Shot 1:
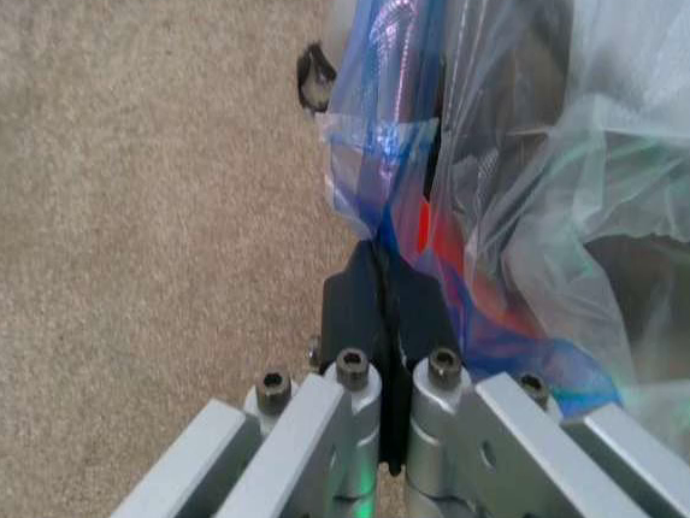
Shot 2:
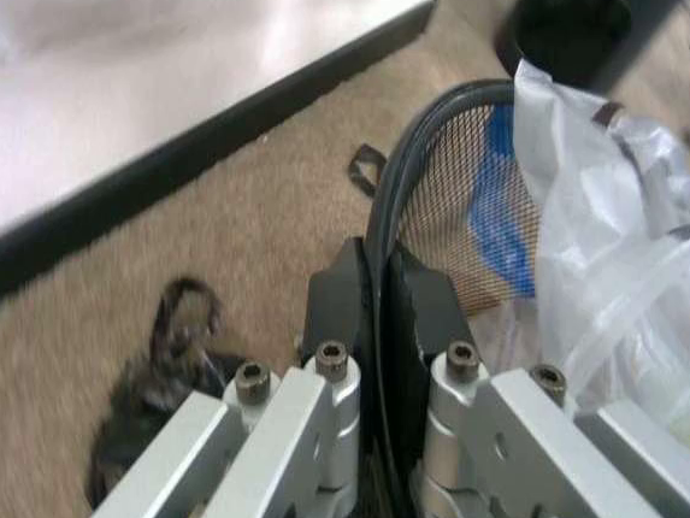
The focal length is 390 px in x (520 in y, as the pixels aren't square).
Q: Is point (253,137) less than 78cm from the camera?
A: Yes.
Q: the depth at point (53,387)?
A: 29cm.
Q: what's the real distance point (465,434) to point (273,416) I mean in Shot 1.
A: 4cm.
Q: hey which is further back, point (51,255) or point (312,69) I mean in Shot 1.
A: Point (312,69).
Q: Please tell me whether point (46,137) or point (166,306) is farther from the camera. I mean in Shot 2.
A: Point (166,306).
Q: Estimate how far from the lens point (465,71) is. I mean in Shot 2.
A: 70cm.
